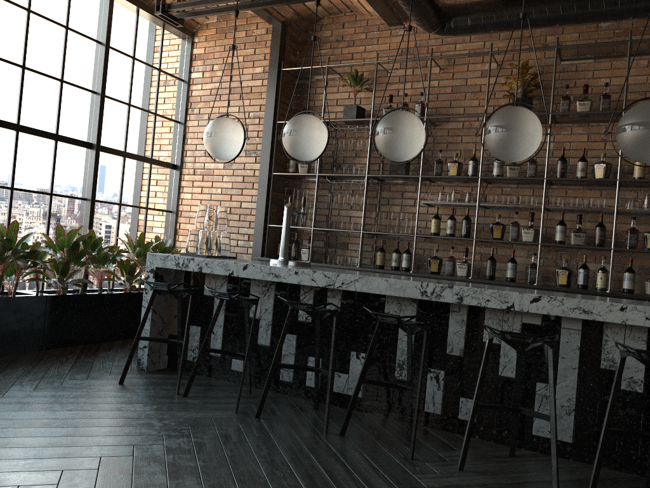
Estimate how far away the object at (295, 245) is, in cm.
616.4
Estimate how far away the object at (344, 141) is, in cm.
606.9
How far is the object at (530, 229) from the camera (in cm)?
507.3
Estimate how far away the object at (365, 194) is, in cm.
592.0
